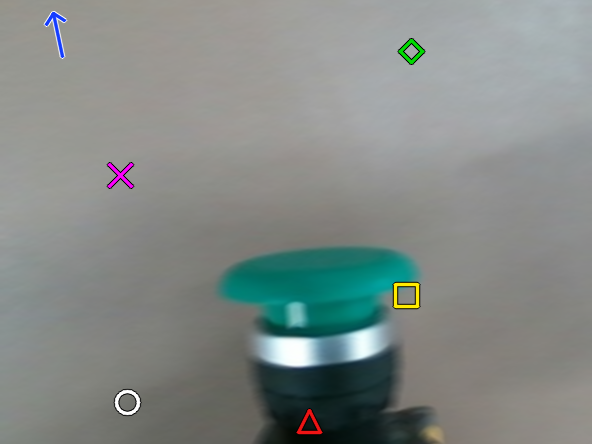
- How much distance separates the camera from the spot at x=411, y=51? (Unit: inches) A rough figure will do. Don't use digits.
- Nine inches.
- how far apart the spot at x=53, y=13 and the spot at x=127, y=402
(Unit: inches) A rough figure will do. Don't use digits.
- Five inches.
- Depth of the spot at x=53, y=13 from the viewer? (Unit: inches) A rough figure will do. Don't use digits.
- Nine inches.
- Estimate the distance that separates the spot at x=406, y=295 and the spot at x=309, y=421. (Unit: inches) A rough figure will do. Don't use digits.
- Four inches.
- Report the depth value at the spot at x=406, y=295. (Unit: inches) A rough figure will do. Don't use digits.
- Nine inches.
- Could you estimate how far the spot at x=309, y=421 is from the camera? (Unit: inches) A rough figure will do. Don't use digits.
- Five inches.
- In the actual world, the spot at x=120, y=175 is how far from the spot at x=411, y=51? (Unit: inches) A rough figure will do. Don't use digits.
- Four inches.
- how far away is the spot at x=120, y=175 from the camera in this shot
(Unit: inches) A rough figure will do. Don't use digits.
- Nine inches.
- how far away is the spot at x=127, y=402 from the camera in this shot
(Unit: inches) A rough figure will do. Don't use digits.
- Ten inches.
